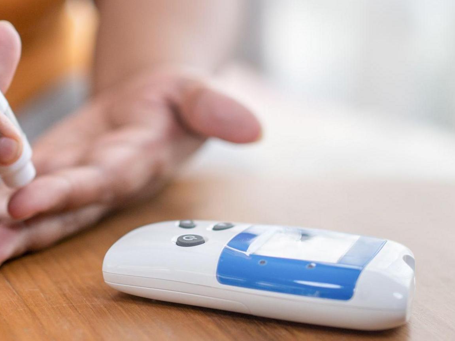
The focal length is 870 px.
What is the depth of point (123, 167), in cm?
41.8
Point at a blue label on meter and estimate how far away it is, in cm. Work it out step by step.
Pixel: (296, 261)
Endpoints: (219, 261), (371, 259)
Span in pixels = sqrt((371 - 219)**2 + (261 - 259)**2) = 152 px
True span ~ 5.3 cm
Distance from the camera = focal length * true span / span in pixels = 870 * 5.3 / 152 = 30.3 cm
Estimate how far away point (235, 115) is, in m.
0.418
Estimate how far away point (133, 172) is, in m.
0.422
